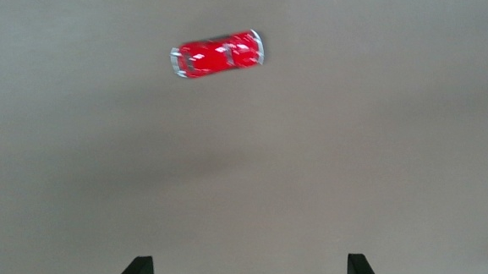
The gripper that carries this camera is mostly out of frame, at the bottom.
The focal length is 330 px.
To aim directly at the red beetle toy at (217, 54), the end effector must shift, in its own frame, up.
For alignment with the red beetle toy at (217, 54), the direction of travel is left.
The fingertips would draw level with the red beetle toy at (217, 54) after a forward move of 269 mm.
